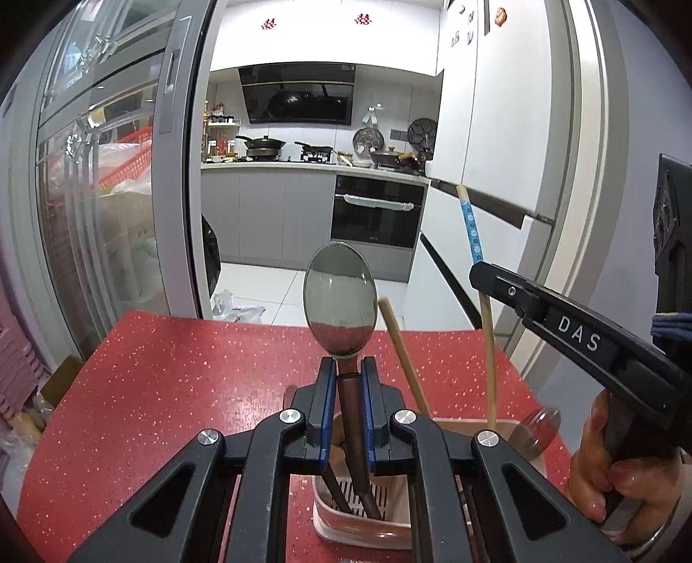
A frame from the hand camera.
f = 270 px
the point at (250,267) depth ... 192.0 centimeters
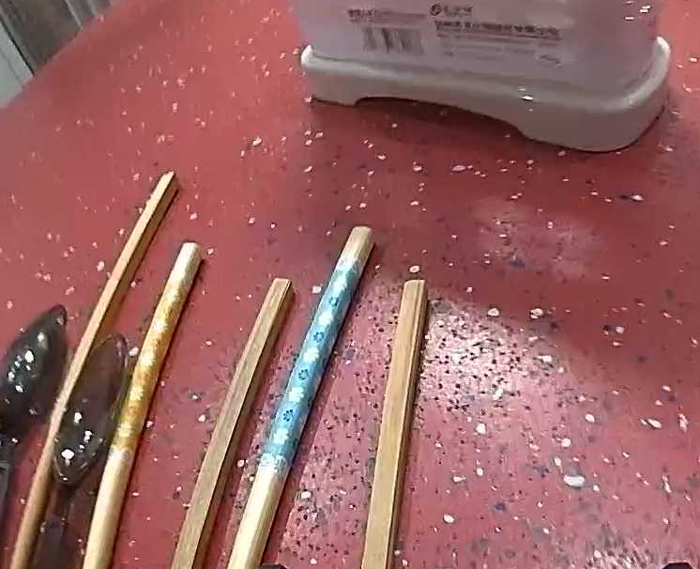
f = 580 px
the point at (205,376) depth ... 17.5 centimeters
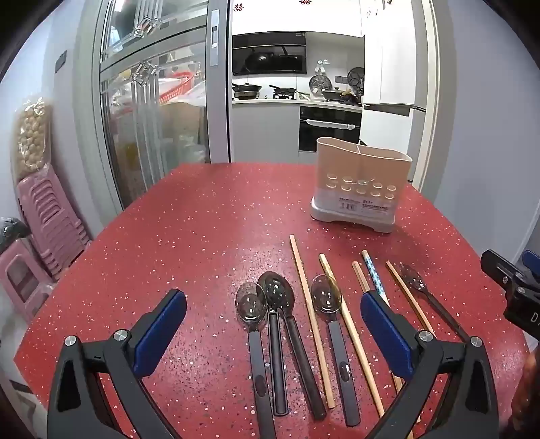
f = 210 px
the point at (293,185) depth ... 48.1 centimeters
